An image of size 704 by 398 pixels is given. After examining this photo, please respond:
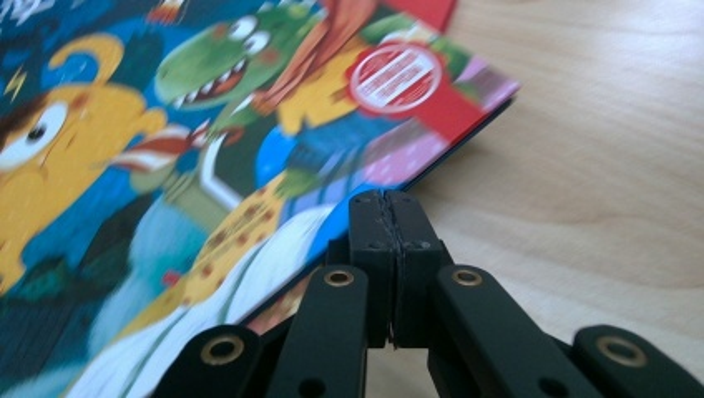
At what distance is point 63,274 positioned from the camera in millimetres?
100

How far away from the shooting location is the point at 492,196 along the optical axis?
0.447 ft

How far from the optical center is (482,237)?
0.427ft

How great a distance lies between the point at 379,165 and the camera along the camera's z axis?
0.11 m

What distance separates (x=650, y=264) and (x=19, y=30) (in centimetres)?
30.5

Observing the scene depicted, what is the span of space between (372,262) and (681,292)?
106 millimetres

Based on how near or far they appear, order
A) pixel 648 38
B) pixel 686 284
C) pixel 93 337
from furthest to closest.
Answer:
pixel 648 38, pixel 686 284, pixel 93 337

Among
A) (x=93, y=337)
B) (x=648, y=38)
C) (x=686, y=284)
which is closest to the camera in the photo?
(x=93, y=337)

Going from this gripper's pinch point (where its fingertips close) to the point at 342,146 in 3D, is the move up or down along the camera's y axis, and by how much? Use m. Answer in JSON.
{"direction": "up", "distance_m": 0.023}

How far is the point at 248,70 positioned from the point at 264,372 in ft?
0.40

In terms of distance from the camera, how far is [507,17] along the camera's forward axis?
0.576 ft

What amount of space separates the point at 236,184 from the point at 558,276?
10.9 centimetres

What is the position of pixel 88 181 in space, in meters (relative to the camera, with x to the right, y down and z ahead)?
(-0.089, -0.006, 0.121)

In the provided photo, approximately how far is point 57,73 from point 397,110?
16.3cm

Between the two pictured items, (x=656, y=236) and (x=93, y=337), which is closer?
(x=93, y=337)

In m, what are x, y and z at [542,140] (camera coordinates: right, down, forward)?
(0.076, -0.023, 0.143)

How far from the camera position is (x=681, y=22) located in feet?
0.51

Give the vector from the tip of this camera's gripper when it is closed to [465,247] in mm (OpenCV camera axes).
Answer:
(32, 11, 17)

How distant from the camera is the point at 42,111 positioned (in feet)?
0.52

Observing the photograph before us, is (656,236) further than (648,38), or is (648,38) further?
(648,38)

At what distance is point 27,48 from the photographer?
0.18 metres

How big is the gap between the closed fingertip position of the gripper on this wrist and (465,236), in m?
0.04

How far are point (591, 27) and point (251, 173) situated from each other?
16.6 centimetres

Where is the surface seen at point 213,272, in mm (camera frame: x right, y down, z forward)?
(-37, 20, 96)

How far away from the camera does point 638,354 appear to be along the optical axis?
0.05 meters

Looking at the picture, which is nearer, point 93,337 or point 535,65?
point 93,337

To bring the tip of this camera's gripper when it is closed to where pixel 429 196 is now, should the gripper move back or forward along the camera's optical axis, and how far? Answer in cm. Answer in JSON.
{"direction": "forward", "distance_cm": 2.9}
